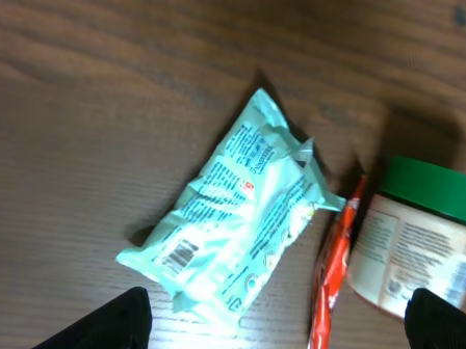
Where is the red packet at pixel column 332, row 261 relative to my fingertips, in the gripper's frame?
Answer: 36mm to the right, 61mm down, 97mm forward
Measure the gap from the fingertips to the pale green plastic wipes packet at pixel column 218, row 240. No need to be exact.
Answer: about 104mm
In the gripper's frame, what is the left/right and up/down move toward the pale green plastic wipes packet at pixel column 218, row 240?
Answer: 32mm to the left, 41mm down
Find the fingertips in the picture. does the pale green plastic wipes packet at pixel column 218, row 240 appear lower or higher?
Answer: higher
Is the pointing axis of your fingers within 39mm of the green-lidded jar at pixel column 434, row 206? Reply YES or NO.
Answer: NO
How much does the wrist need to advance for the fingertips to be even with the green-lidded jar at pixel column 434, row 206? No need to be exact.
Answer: about 78mm
